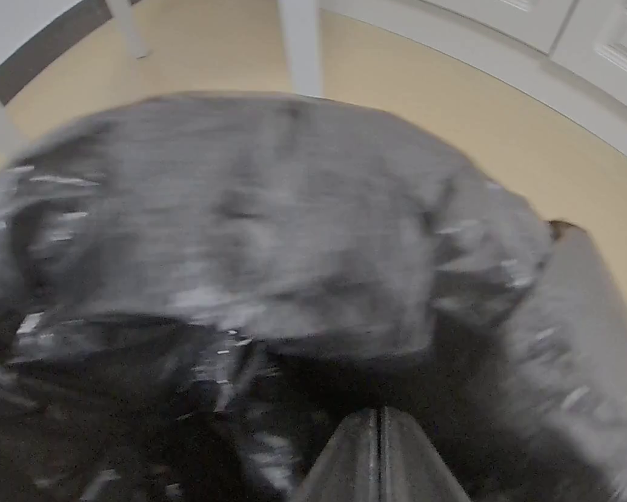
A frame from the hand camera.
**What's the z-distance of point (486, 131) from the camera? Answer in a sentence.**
It's about 38.1 cm away.

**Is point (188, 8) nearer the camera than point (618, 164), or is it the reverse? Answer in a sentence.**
It's point (618, 164).

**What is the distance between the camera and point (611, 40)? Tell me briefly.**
Approximately 24.4 cm.

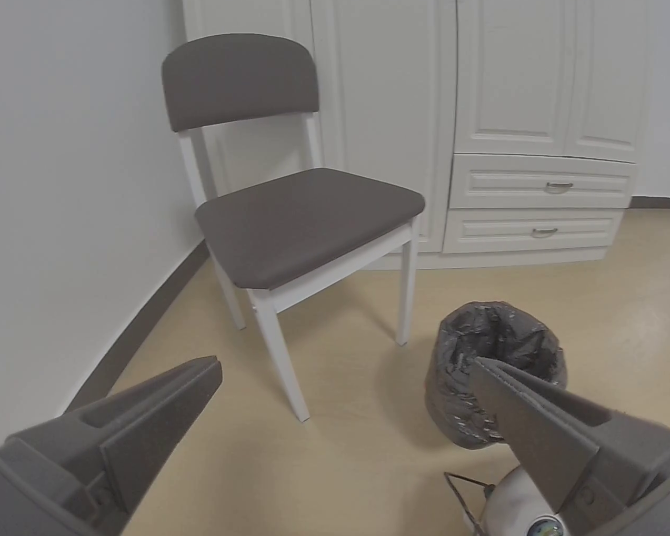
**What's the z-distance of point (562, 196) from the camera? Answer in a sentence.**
It's about 74.9 cm away.

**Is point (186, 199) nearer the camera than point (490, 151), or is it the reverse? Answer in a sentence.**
It's point (490, 151).

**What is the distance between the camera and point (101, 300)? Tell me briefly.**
Approximately 64.4 cm.

